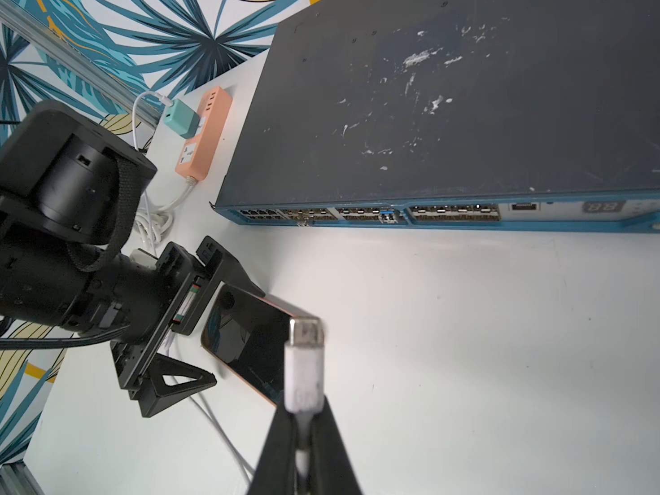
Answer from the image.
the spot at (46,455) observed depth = 0.44m
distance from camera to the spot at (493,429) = 0.20m
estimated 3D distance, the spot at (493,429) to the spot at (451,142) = 0.18m
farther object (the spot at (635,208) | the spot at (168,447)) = the spot at (168,447)
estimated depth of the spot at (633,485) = 0.17m
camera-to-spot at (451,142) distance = 0.23m
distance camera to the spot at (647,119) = 0.18m
